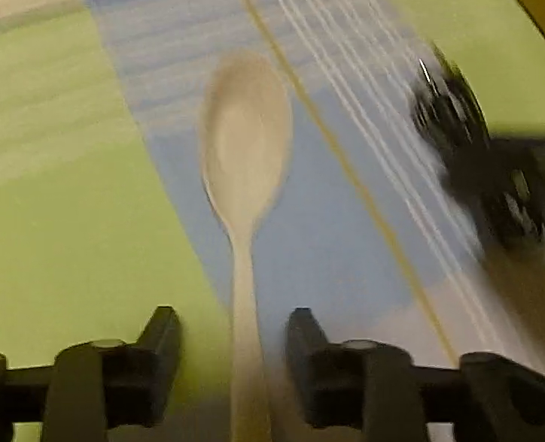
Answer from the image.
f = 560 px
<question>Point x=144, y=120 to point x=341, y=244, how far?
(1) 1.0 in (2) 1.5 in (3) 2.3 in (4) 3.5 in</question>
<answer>4</answer>
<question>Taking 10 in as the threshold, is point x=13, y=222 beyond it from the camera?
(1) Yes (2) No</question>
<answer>2</answer>
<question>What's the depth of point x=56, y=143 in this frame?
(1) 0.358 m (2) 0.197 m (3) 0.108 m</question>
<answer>2</answer>
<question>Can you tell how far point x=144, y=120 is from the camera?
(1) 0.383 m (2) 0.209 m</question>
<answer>2</answer>
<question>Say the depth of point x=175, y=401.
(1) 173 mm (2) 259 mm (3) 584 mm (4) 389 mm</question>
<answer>1</answer>
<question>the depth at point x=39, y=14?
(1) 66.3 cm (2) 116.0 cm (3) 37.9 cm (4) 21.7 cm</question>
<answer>4</answer>
